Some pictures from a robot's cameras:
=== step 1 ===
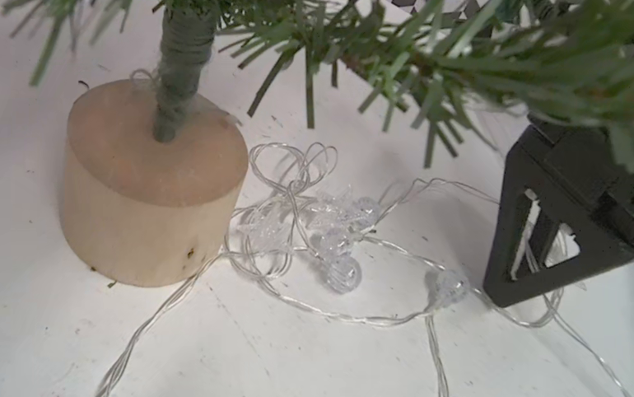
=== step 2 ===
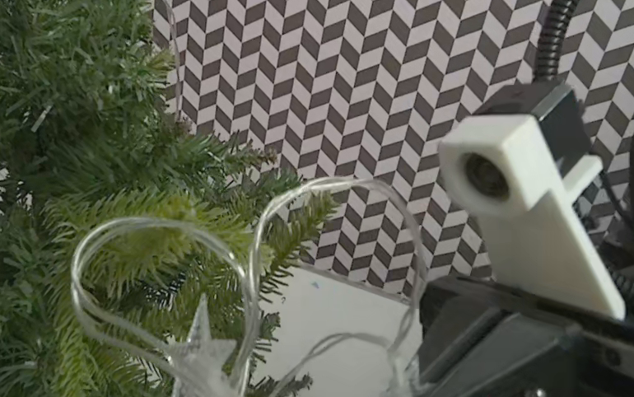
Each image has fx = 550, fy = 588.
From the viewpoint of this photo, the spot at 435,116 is 0.675 metres away.
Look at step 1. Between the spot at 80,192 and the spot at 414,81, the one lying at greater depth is the spot at 80,192.
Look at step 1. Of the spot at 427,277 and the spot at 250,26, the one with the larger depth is the spot at 427,277.
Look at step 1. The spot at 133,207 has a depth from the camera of 0.202 metres.
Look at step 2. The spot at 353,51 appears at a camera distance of 0.653 metres.
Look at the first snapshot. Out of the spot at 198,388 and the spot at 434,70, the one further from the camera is the spot at 198,388.
